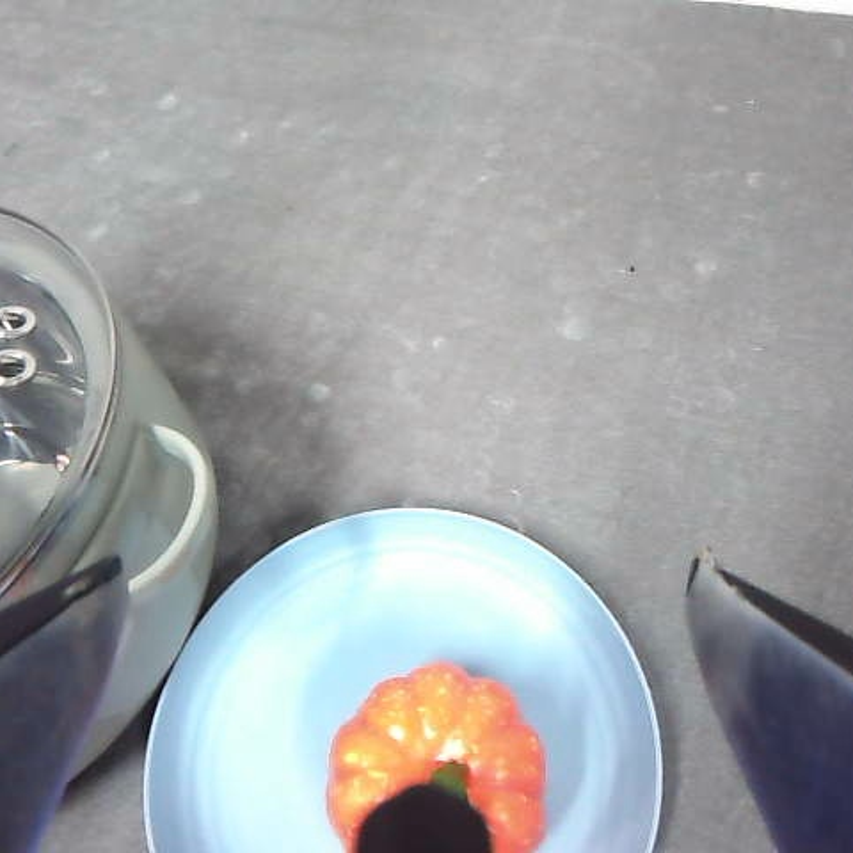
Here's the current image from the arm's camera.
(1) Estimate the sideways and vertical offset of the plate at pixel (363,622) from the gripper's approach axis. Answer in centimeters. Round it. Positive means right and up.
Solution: [-2, -14]
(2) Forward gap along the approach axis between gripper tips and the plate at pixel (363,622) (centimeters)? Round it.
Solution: 19
